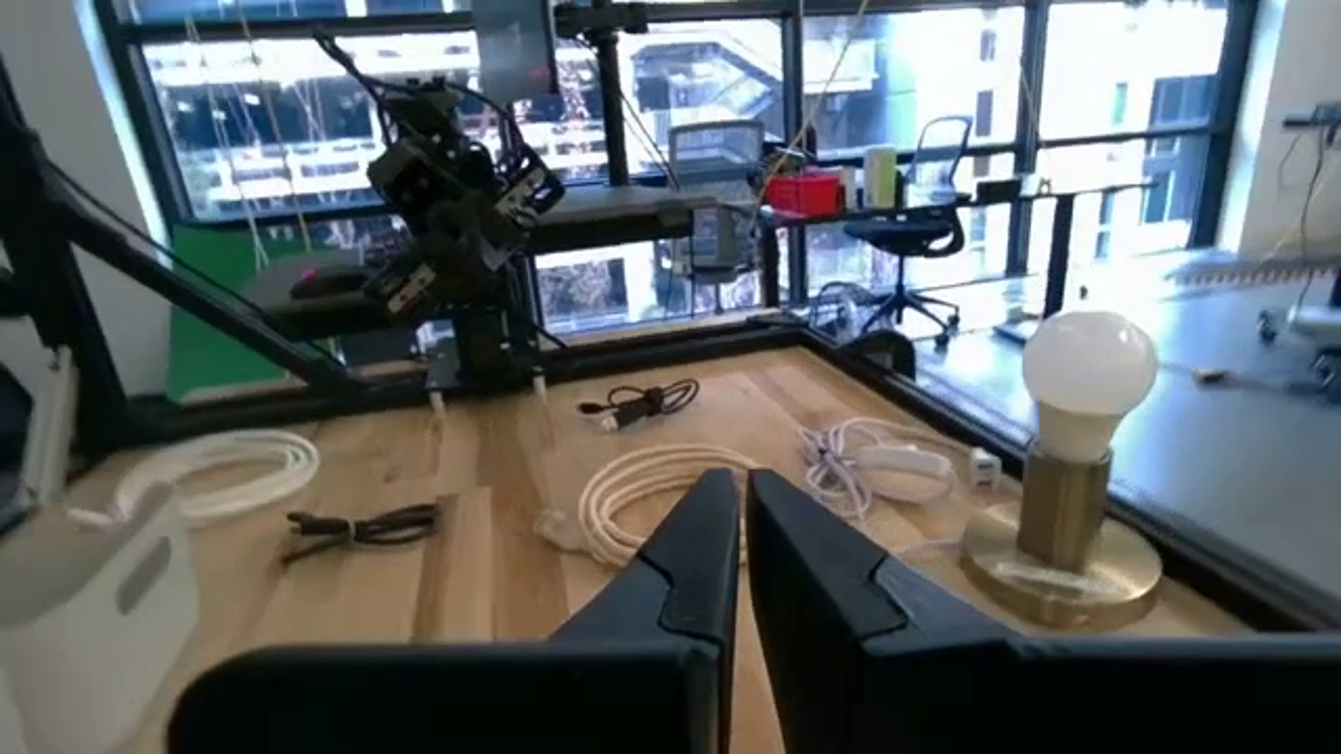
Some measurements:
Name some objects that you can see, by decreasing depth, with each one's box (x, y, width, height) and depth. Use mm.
- black office chair: [668, 119, 97, 195]; 3579 mm
- black office chair: [844, 115, 128, 233]; 3103 mm
- red box: [765, 172, 77, 44]; 2437 mm
- black bundled cable: [578, 379, 122, 52]; 636 mm
- white coiled cable: [69, 429, 252, 97]; 595 mm
- white coiled cable: [536, 444, 225, 122]; 518 mm
- white coiled cable: [798, 417, 172, 102]; 492 mm
- black bundled cable: [281, 503, 159, 63]; 484 mm
- table lamp with bulb: [962, 312, 201, 316]; 363 mm

